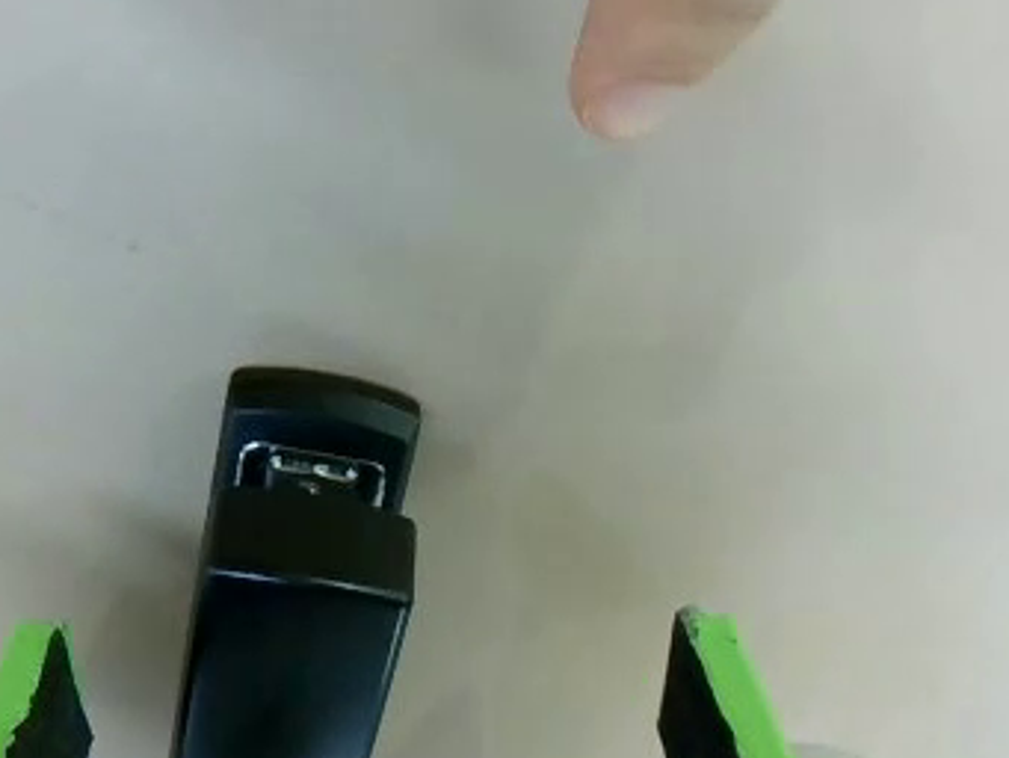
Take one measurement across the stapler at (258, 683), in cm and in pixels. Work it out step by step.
Real size ~ 2.8 cm
Endpoints: (181, 672), (386, 703)
Size in the image = sqrt((386 - 181)**2 + (703 - 672)**2) = 207 px
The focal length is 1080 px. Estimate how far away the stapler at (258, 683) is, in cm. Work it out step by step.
Depth = focal length * real size / size in the image = 1080 * 2.8 / 207 = 14.6 cm
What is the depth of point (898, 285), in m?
0.180
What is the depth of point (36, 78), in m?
0.169
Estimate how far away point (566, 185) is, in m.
0.175
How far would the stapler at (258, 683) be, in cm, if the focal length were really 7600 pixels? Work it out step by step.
Depth = focal length * real size / size in the image = 7600 * 2.8 / 207 = 102.8 cm
